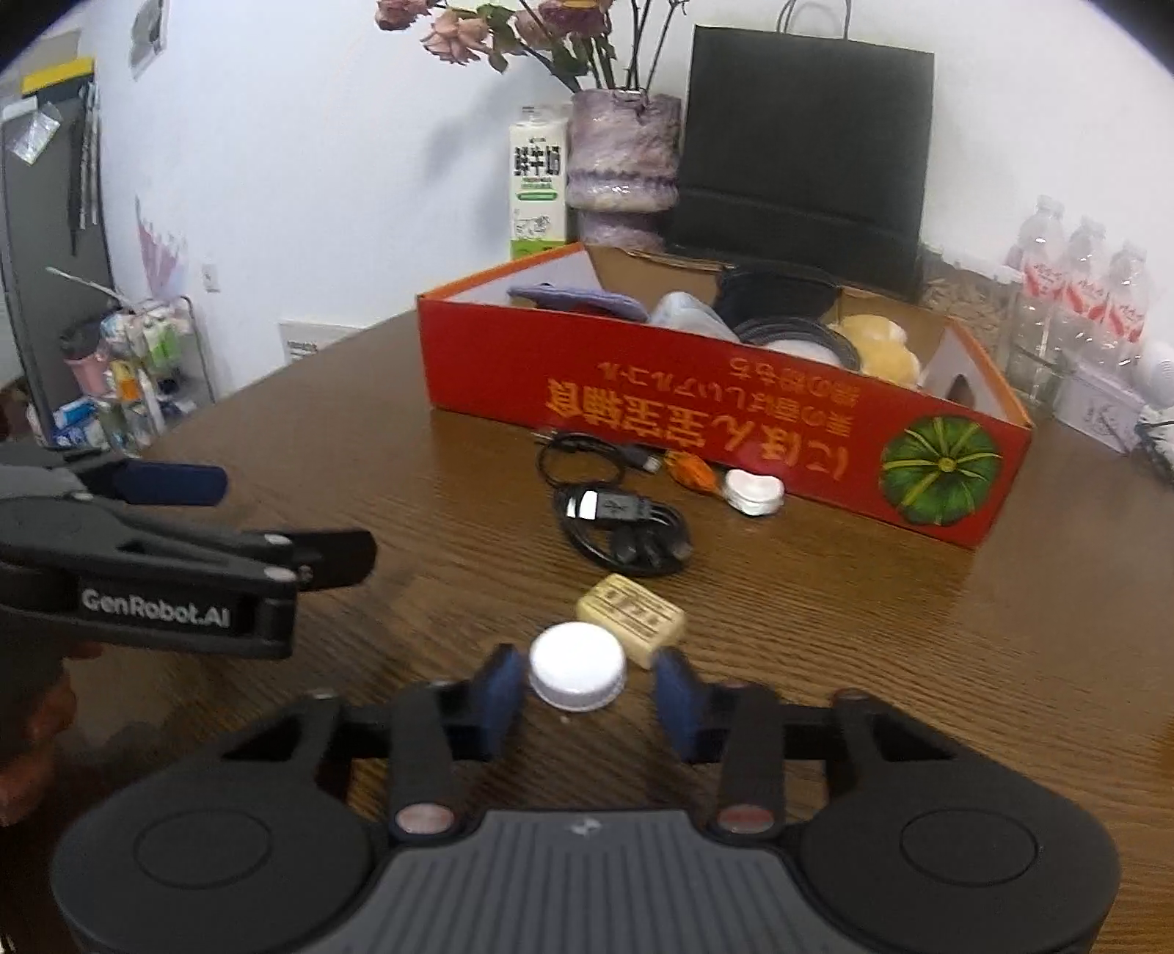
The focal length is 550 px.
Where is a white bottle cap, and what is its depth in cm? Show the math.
Pixel: (577, 660)
Endpoints: (577, 621), (577, 711)
Size in the image = 711 - 621 = 90 px
Actual size ~ 2.9 cm
Distance = focal length * actual size / size in the image = 550 * 2.9 / 90 = 17.7 cm
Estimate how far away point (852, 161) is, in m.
0.391
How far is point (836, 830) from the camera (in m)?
0.051
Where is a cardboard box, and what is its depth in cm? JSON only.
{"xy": [923, 461], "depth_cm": 21.4}
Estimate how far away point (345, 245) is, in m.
0.892
